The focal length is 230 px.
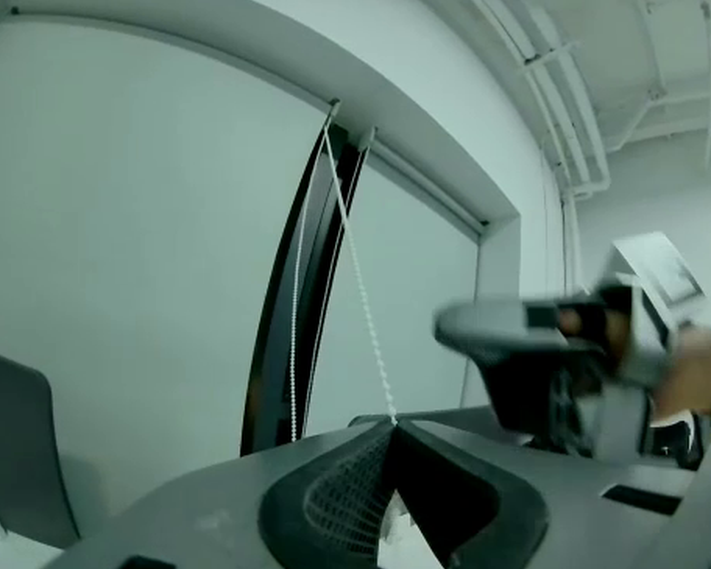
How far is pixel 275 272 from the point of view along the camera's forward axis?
58.6 cm

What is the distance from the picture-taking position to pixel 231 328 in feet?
1.48

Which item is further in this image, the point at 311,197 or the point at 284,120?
the point at 311,197

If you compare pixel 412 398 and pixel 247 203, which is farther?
pixel 412 398

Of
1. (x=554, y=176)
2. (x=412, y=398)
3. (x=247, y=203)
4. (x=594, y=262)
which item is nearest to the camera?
(x=247, y=203)

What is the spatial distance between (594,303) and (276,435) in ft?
2.25

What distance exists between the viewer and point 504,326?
11.8cm

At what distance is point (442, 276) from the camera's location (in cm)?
86.4

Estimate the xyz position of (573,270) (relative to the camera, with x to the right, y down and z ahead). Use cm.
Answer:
(168.0, -14.9, 139.5)

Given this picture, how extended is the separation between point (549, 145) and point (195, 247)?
7.608ft

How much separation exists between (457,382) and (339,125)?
106.6 cm

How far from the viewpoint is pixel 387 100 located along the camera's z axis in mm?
594

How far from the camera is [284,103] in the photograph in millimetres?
545

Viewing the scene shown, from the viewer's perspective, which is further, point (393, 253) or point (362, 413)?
point (393, 253)

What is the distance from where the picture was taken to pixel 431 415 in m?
0.34

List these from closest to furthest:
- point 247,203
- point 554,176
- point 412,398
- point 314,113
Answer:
point 247,203 → point 314,113 → point 412,398 → point 554,176

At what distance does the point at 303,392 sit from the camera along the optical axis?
0.57m

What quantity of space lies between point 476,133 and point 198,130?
0.89m

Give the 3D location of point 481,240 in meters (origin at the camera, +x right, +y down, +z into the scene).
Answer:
(0.595, -0.221, 1.031)

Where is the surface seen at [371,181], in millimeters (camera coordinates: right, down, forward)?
(47, -330, 730)

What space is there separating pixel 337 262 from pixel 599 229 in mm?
2248

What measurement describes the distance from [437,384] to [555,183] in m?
2.04

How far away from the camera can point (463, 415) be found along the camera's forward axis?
374 millimetres
